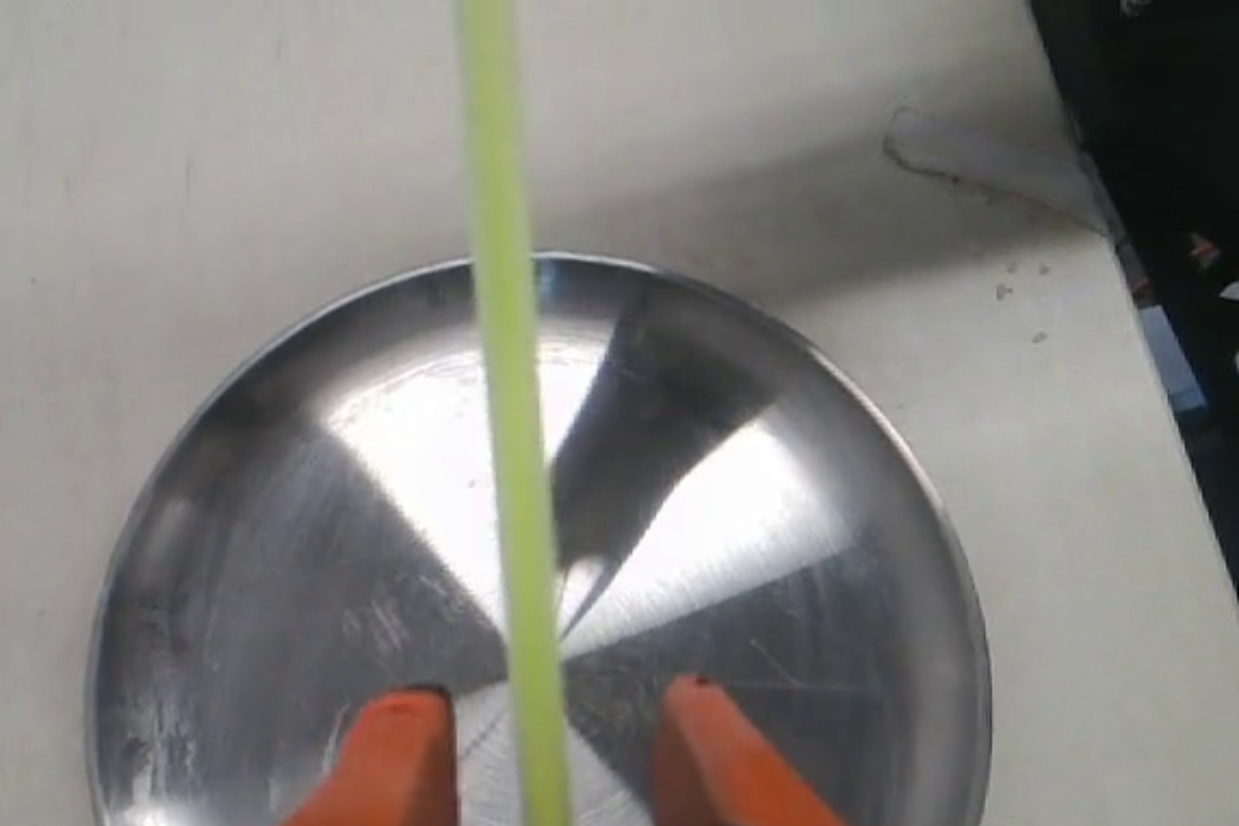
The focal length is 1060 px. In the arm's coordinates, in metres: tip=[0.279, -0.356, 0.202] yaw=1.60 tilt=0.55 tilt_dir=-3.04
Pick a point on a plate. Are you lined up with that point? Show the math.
Plate: at (284, 584)
Going straight down, the gripper lands at: (575, 706)
Error right in the picture ≈ -0.092 m
Error up in the picture ≈ 0.037 m
Picture right, in the arm's axes = (cos(yaw), sin(yaw)) = (cos(1.60), sin(1.60)) = (-0.029, 1.000)
Picture up, in the arm's axes = (-sin(yaw), cos(yaw)) = (-1.000, -0.029)
Move = error right × picture right + error up × picture up = -0.092 × (-0.029, 1.000) + 0.037 × (-1.000, -0.029) = (-0.034, -0.093) m
Target = tip + move = (0.279, -0.356) + (-0.034, -0.093) = (0.245, -0.449) m
Length of the move = √((-0.034)² + (-0.093)²) = 0.099 m
Lined up (within 0.02 m)? 0.099 ≥ 0.02, so no
